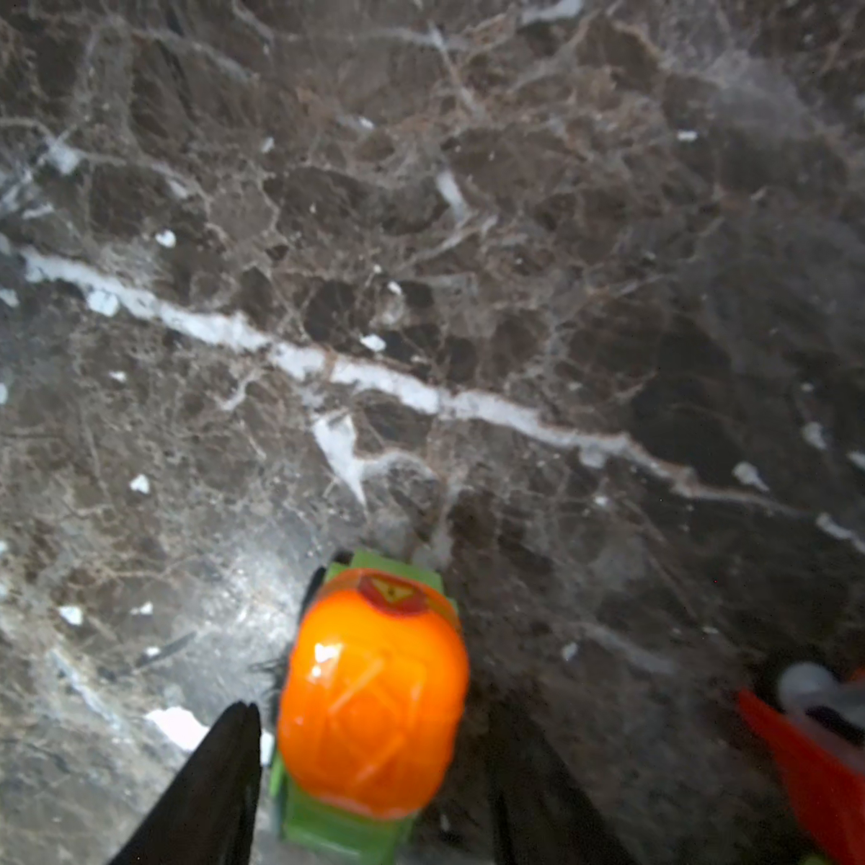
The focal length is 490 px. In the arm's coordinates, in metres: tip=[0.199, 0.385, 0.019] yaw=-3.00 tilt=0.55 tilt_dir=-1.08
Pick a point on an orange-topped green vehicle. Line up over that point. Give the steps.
Orange-topped green vehicle: pixel (373, 704)
Spot straight below the gripper: (368, 721)
Offset right in the image ≈ 0.007 m
Offset up in the image ≈ 0.017 m
Image right, in the arm's axes = (cos(yaw), sin(yaw)) = (cos(-3.00), sin(-3.00)) = (-0.990, -0.141)
Image up, in the arm's axes = (-sin(yaw), cos(yaw)) = (0.141, -0.990)
Move = offset right · image right + offset up · image up = 0.007 · (-0.990, -0.141) + 0.017 · (0.141, -0.990) = (-0.005, -0.018) m
Goal = tip + move = (0.199, 0.385) + (-0.005, -0.018) = (0.194, 0.367) m
Distance to move = √((-0.005)² + (-0.018)²) = 0.019 m
Lined up to begin with (within 0.02 m)? 0.019 < 0.02, so yes
